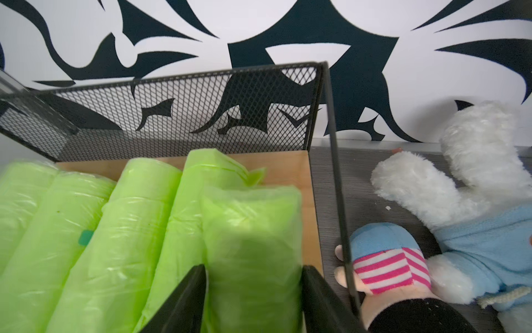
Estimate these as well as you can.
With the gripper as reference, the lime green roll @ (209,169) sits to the left.
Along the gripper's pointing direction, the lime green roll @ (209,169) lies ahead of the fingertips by 0.050 meters.
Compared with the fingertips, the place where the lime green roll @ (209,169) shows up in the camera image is higher.
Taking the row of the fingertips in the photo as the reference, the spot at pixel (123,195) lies above it.
